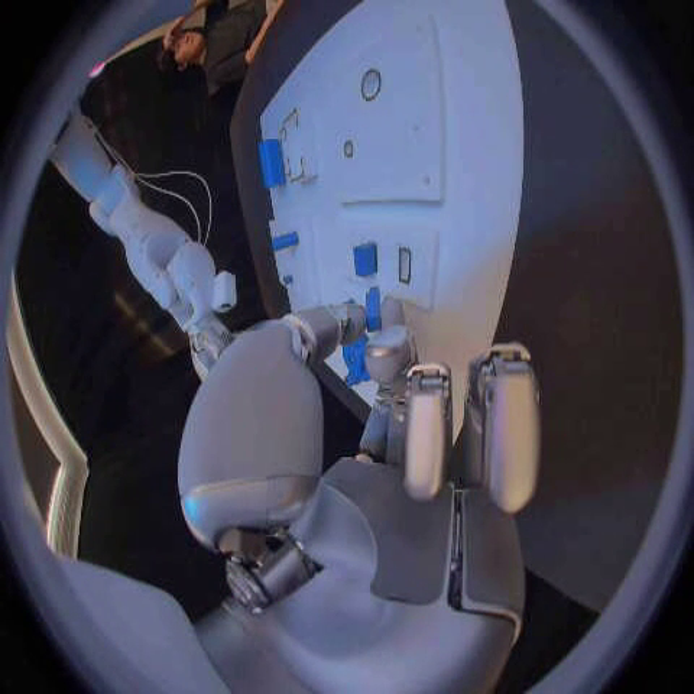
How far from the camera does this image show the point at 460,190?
0.099 m

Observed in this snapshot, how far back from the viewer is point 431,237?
5.03 inches

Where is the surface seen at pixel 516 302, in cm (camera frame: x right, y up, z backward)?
(10.6, 2.2, -9.9)

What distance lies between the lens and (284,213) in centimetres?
28.1

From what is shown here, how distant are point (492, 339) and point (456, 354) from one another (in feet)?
0.114

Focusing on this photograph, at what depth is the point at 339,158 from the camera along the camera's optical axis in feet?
0.508

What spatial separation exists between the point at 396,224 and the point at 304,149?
138mm

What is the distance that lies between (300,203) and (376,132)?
0.496ft

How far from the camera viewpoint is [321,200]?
0.201 meters

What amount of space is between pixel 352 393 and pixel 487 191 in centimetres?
28.8

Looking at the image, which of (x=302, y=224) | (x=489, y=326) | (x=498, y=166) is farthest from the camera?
(x=302, y=224)

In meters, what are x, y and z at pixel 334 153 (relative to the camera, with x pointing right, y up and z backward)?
(-0.016, 0.148, -0.156)

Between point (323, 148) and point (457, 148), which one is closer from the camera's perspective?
point (457, 148)

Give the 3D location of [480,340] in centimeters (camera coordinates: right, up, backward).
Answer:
(9.7, 0.3, -12.9)

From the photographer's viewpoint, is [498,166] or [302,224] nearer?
[498,166]

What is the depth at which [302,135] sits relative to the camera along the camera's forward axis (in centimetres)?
17.1

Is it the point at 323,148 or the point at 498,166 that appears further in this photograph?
the point at 323,148

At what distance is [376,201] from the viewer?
15.0 centimetres

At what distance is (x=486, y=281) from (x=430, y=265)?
0.043m

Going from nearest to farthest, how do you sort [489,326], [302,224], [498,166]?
[498,166], [489,326], [302,224]

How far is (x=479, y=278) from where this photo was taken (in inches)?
4.48

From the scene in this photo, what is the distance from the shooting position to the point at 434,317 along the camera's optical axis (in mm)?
154

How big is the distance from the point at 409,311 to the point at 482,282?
68 mm
